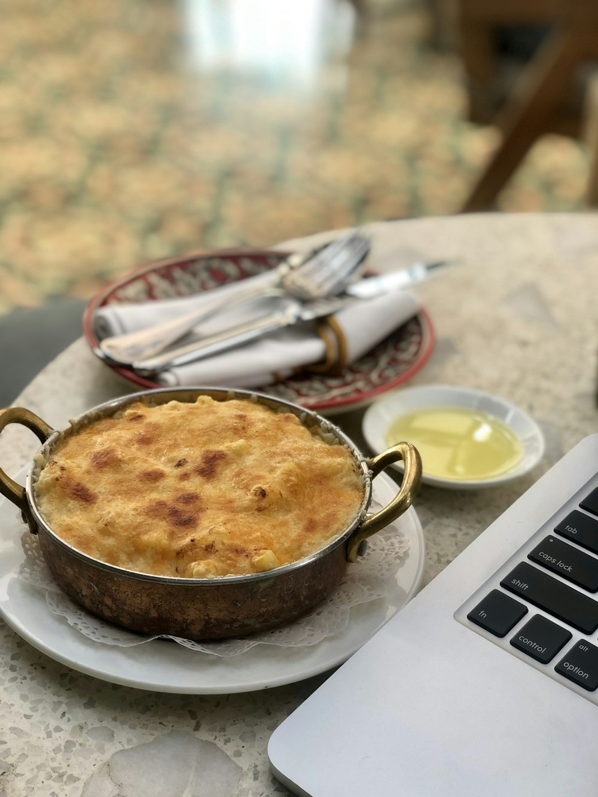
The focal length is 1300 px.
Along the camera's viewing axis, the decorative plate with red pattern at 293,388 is 725 mm out.
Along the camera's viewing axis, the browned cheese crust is 559 mm out.
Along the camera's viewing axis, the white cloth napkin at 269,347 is 730 mm out.
